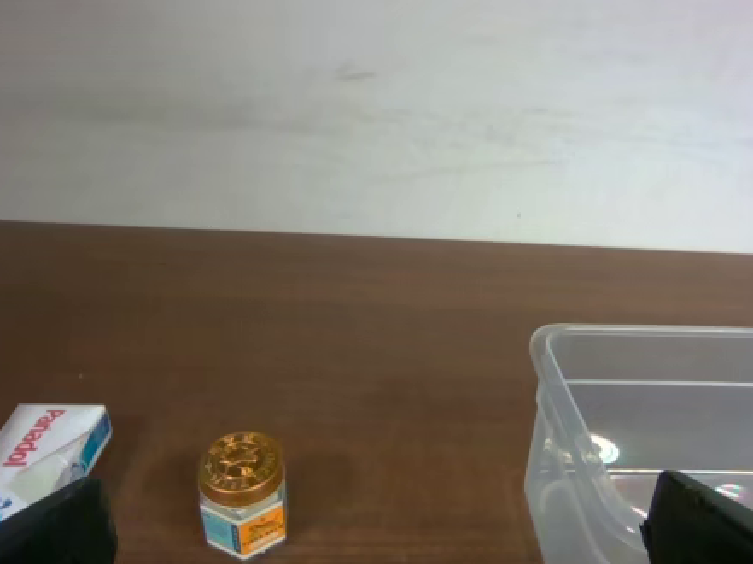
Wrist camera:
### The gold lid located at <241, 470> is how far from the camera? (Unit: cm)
25.8

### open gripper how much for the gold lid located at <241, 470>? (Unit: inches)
1.5

